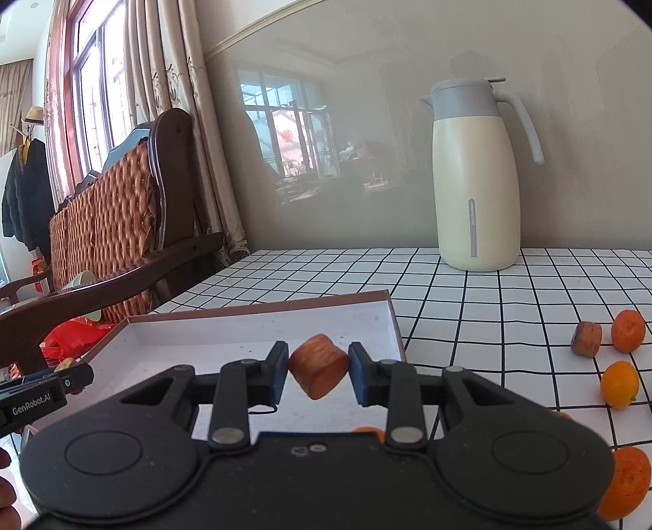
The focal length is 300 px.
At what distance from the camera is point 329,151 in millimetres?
579

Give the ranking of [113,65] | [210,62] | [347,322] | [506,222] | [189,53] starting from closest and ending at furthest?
[347,322]
[506,222]
[189,53]
[210,62]
[113,65]

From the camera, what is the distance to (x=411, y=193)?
530mm

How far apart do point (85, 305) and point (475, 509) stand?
57.4 centimetres

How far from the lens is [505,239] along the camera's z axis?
36.0 cm

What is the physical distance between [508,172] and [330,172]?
14.01 inches

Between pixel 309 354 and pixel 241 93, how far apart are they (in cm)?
70.3

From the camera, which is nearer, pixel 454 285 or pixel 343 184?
pixel 454 285

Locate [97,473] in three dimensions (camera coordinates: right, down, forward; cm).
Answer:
(-4.1, 3.6, 3.6)

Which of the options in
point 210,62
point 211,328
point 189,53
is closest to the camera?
point 211,328

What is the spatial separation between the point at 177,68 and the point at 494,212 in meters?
0.79

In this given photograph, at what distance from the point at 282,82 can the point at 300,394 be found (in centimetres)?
61.2

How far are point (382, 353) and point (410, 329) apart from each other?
53 millimetres

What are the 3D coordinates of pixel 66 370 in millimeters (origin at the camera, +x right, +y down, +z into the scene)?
(-196, 73, 167)

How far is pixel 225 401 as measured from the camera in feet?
0.23

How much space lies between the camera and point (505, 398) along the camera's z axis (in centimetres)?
6.6

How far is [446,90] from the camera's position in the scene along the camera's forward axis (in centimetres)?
32.5

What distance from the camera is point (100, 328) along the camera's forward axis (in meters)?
0.66

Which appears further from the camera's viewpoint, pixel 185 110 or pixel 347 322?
pixel 185 110

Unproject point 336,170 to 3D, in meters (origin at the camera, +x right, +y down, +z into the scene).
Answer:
(0.036, -0.214, 0.587)

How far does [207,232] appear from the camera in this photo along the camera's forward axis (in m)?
0.74

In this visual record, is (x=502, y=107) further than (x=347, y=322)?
Yes

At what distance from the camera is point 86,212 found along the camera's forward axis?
2.924 feet
